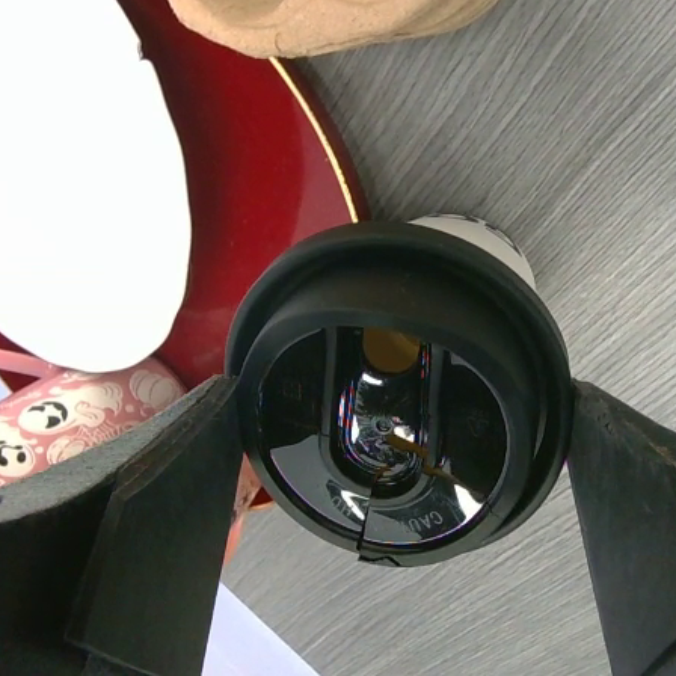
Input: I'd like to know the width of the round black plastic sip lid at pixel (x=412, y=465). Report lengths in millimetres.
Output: It's about 75 mm across.
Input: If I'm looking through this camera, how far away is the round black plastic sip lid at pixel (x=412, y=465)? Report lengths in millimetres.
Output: It's 135 mm away.
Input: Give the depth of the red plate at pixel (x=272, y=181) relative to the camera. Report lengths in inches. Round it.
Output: 10 in from the camera.
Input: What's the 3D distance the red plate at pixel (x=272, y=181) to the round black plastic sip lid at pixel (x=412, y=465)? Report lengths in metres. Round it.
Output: About 0.17 m, straight-line.
